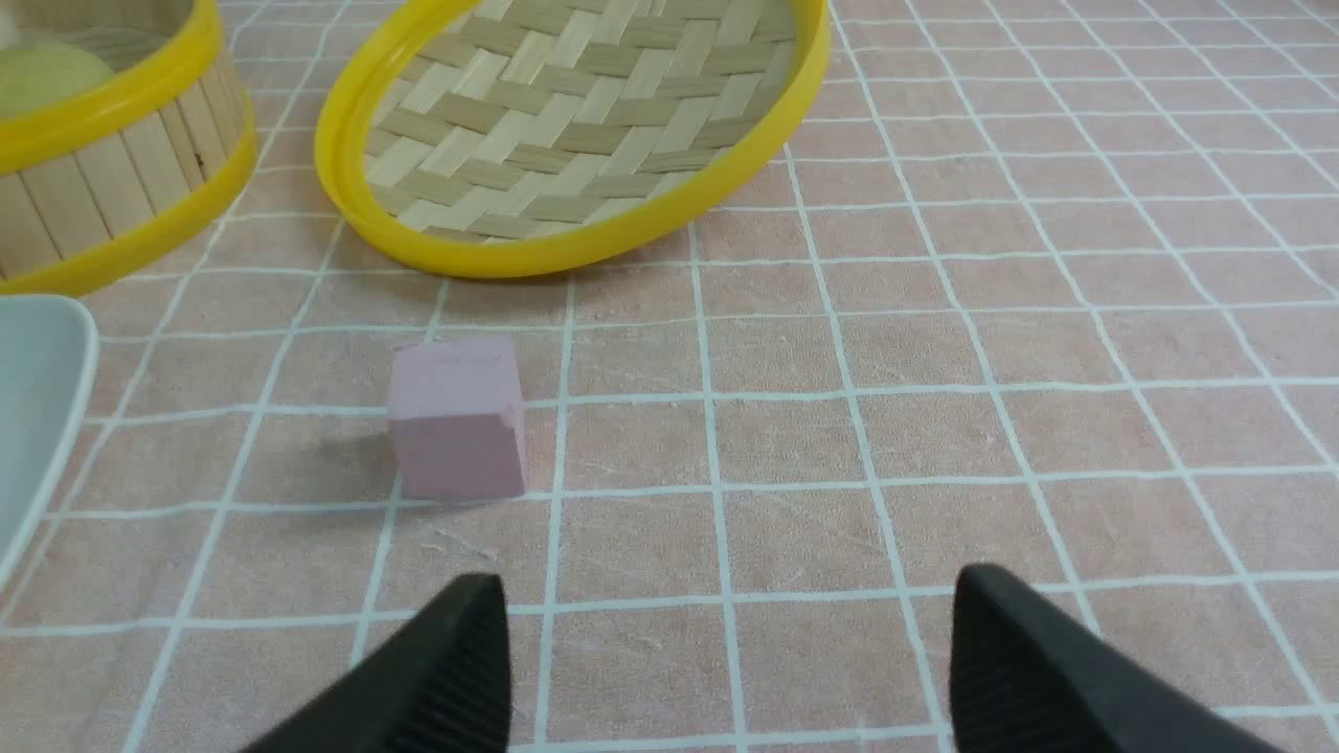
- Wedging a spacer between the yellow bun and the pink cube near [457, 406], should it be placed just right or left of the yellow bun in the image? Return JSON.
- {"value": "right"}
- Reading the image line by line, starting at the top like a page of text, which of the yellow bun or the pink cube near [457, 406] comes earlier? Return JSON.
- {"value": "the yellow bun"}
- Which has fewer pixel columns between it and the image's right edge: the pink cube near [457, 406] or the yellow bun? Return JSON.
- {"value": "the pink cube"}
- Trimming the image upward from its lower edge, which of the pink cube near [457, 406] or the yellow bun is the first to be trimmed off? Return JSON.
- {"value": "the pink cube"}
